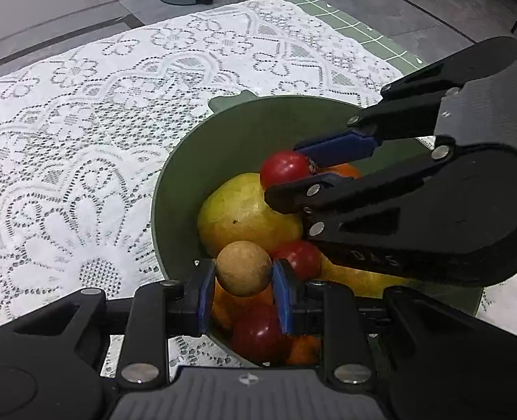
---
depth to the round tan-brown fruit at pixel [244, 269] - 15 cm
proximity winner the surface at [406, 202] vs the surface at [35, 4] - the surface at [406, 202]
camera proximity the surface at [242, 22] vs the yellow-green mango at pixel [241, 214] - the yellow-green mango at pixel [241, 214]
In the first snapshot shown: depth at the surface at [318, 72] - 42 cm
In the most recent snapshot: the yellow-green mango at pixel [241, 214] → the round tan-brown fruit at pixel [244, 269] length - 7 cm
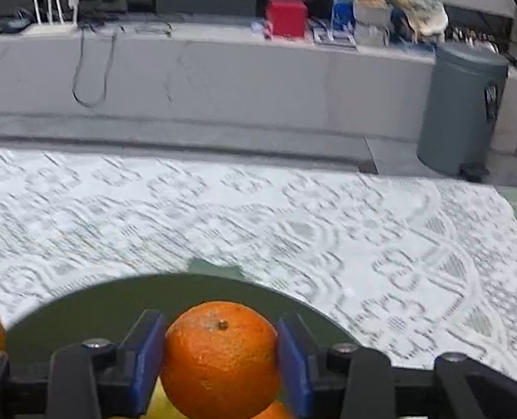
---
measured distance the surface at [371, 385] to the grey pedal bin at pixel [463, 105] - 153 cm
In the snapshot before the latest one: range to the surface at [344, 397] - 6 cm
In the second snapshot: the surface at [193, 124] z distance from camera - 175 cm
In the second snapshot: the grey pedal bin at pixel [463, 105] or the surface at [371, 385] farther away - the grey pedal bin at pixel [463, 105]
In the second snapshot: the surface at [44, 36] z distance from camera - 160 cm
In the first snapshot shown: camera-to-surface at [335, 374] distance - 6 cm
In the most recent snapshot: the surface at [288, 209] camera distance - 50 cm
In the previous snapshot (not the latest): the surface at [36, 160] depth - 29 cm
